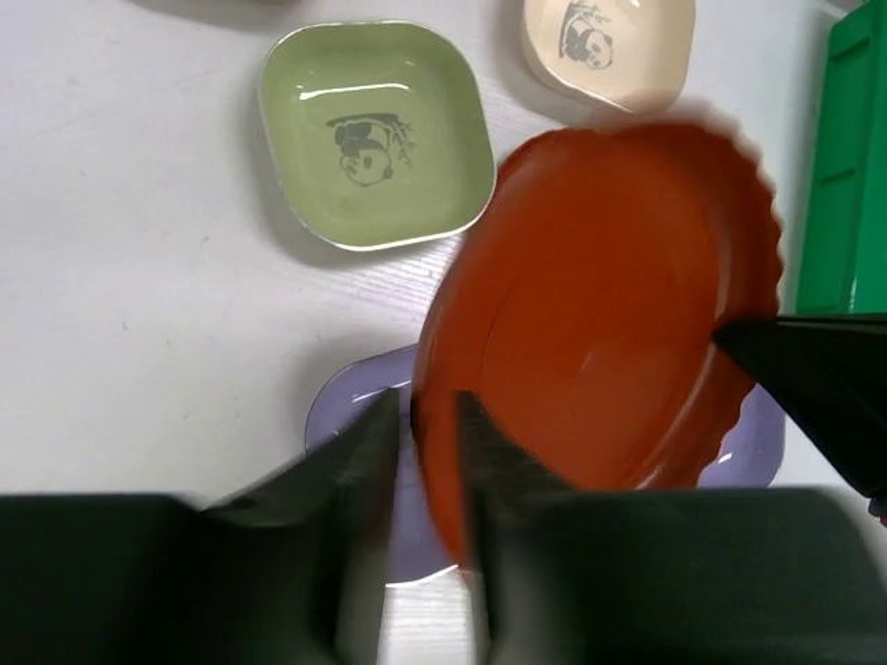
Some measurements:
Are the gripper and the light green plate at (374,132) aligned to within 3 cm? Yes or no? no
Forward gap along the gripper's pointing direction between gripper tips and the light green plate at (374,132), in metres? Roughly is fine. 0.26 m
